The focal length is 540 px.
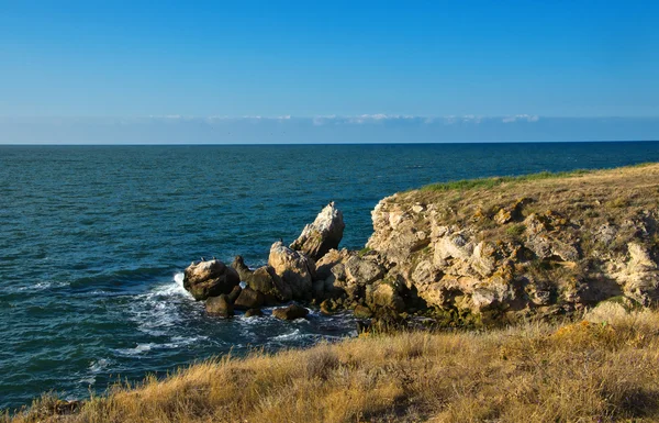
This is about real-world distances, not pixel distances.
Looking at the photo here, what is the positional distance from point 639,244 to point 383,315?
1059 centimetres

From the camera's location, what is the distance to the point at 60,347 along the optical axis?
20.8 meters

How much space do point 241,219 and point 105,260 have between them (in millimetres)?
14859

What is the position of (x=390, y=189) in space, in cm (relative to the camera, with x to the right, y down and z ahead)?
(764, -275, 6731)

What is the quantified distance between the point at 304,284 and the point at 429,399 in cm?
1869

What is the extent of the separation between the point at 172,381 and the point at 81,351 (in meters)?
11.5

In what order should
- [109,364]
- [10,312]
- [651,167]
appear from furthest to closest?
[651,167], [10,312], [109,364]

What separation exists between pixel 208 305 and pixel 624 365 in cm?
1951

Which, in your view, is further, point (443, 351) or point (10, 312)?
point (10, 312)

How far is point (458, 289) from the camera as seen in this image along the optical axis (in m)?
23.1

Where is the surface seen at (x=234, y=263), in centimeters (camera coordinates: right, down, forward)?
(-532, 289, 3006)

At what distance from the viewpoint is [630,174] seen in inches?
1228

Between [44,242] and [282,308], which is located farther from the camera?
[44,242]

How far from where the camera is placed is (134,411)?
948cm

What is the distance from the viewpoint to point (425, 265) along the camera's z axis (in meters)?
24.7

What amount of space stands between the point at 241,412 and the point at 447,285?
1559 centimetres

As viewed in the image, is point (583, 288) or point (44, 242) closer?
point (583, 288)

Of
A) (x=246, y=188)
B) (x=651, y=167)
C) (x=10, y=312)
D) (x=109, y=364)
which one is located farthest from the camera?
(x=246, y=188)

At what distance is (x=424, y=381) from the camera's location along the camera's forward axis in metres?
9.73

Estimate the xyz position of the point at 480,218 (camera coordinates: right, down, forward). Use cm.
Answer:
(702, 31, 2497)

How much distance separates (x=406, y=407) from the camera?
898 cm

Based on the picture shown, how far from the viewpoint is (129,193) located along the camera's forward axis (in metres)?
62.9

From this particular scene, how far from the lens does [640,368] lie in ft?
30.6
